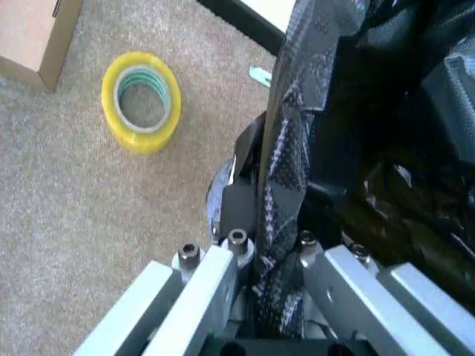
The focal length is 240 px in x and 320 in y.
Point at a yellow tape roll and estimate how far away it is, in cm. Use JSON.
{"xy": [132, 68], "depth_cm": 39.3}
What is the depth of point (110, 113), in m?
0.374
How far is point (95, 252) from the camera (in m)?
0.364
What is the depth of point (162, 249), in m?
0.406
